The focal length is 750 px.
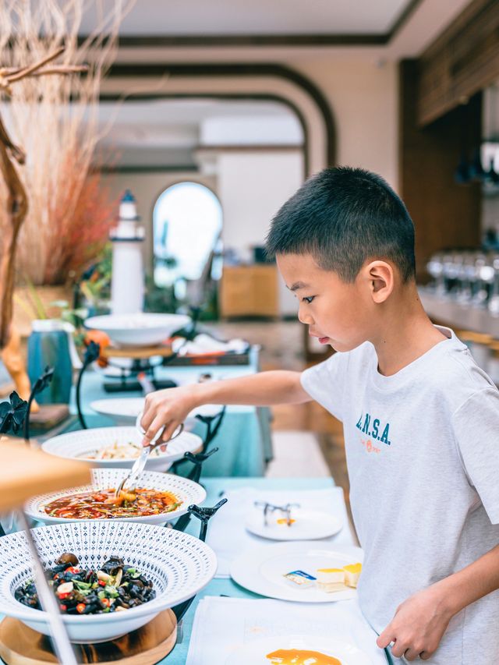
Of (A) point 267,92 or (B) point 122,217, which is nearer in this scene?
(B) point 122,217

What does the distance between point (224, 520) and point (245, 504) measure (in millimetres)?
90

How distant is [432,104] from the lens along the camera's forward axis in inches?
236

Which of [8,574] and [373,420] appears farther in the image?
[373,420]

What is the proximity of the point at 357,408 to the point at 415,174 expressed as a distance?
19.1 ft

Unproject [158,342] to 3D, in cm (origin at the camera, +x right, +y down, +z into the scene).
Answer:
(-25, 3, 208)

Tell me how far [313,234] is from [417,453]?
306 millimetres

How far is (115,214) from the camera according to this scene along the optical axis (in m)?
3.70

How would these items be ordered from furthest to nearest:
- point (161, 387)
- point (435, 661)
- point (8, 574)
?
1. point (161, 387)
2. point (435, 661)
3. point (8, 574)

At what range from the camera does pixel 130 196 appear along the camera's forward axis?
8.81ft

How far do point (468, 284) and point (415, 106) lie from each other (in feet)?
7.12

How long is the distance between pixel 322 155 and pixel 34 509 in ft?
19.8

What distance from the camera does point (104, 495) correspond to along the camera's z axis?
108 centimetres

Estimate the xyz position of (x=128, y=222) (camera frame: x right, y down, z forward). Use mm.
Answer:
(-418, -379, 2588)

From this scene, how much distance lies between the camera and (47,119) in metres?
2.31

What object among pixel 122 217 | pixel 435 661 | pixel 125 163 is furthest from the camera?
pixel 125 163

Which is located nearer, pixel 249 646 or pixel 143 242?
pixel 249 646

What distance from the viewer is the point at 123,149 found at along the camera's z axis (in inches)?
545

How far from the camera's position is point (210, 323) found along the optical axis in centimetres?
1202

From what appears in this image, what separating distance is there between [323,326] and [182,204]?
14.6 m

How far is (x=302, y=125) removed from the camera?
261 inches

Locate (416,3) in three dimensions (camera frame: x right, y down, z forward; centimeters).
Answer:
(110, -216, 494)

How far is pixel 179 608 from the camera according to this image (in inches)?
33.2
